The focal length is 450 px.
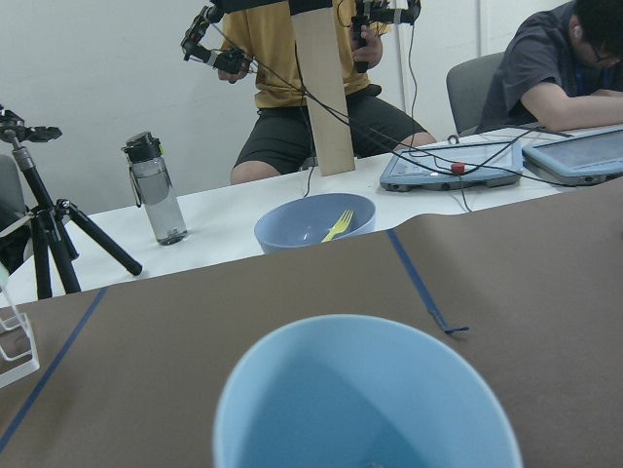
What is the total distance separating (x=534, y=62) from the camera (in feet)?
4.077

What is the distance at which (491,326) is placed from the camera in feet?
1.343

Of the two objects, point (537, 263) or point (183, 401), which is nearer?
point (183, 401)

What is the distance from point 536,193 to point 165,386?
0.754 meters

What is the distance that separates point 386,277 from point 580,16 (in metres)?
1.128

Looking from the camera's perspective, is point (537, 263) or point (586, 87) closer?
point (537, 263)

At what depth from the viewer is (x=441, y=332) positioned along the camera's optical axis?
0.414 m

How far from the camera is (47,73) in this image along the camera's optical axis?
215.4 cm

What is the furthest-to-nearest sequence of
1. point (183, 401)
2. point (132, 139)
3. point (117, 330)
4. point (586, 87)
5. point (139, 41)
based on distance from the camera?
point (139, 41)
point (586, 87)
point (132, 139)
point (117, 330)
point (183, 401)

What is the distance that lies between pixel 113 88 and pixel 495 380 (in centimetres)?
233.6

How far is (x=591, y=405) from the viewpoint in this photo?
1.042 feet

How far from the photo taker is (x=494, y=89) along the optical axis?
4.885ft

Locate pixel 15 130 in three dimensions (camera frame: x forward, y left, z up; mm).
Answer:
(687, 452, 162)

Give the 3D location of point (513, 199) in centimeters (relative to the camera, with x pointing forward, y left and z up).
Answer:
(86.4, -38.5, 7.1)

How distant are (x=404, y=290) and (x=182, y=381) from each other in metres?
0.242

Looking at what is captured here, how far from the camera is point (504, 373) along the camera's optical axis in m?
0.358

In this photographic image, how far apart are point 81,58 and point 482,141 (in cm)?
194.3

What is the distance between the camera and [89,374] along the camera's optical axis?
45.7 cm

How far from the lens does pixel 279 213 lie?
779 mm

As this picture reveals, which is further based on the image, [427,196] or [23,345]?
[427,196]

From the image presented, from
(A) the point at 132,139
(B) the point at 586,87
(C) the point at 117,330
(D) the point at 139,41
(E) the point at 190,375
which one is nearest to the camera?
(E) the point at 190,375

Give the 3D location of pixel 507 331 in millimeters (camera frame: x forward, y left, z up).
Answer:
(400, -173, -83)

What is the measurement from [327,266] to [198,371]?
205 mm
